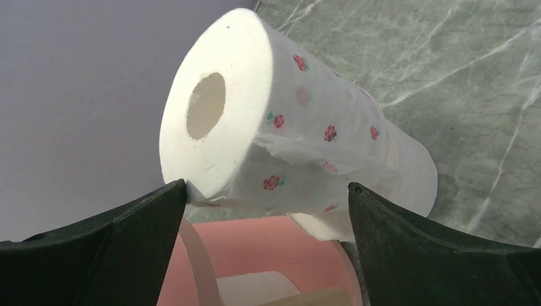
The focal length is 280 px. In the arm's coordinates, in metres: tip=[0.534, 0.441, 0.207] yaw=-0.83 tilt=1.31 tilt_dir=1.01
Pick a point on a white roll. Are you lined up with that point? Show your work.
White roll: pixel (275, 134)
Spot straight below the gripper: (264, 186)
Gap right in the image ≈ 0.030 m
Gap up in the image ≈ 0.016 m
Image right, in the arm's axes = (cos(yaw), sin(yaw)) = (cos(-0.83), sin(-0.83)) = (0.675, -0.738)
Image up, in the arm's axes = (-sin(yaw), cos(yaw)) = (0.738, 0.675)
Move = gap right × image right + gap up × image up = 0.030 × (0.675, -0.738) + 0.016 × (0.738, 0.675) = (0.032, -0.011) m
Goal = tip + move = (0.534, 0.441) + (0.032, -0.011) = (0.566, 0.430) m
Distance to move = √(0.032² + (-0.011)²) = 0.034 m
Lined up (within 0.02 m)? 0.034 ≥ 0.02, so no
